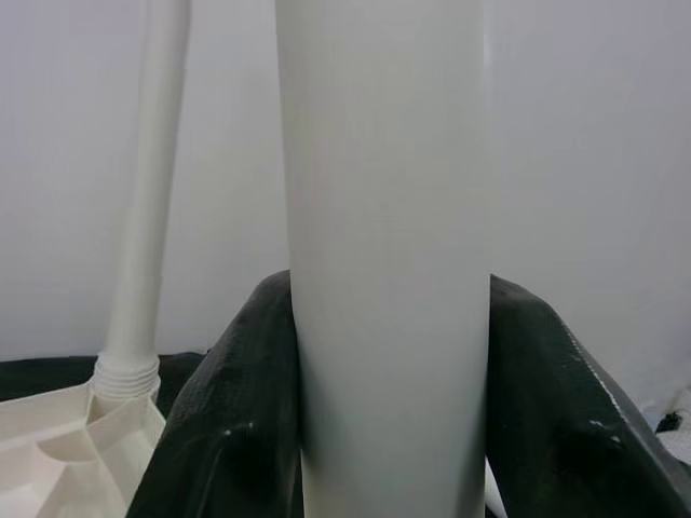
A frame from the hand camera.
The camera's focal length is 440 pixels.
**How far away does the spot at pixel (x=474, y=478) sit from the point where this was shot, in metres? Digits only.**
0.072

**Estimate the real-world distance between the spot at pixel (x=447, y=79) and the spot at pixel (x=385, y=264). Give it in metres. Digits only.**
0.029

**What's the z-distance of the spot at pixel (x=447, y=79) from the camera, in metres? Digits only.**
0.064

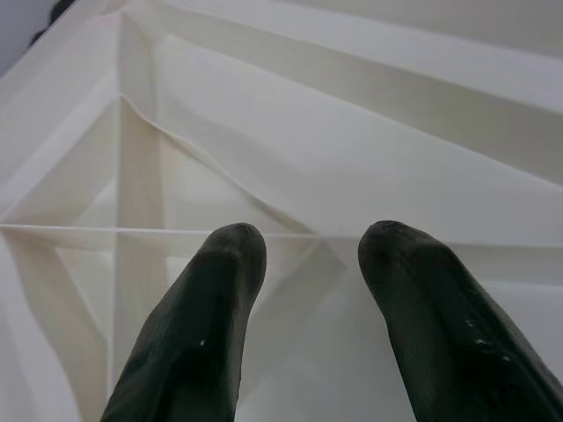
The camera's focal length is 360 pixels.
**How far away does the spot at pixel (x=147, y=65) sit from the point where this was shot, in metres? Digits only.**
0.265

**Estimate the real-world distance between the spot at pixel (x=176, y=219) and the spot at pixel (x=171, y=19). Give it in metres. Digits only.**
0.167

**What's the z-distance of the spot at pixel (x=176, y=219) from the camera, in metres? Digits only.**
0.182

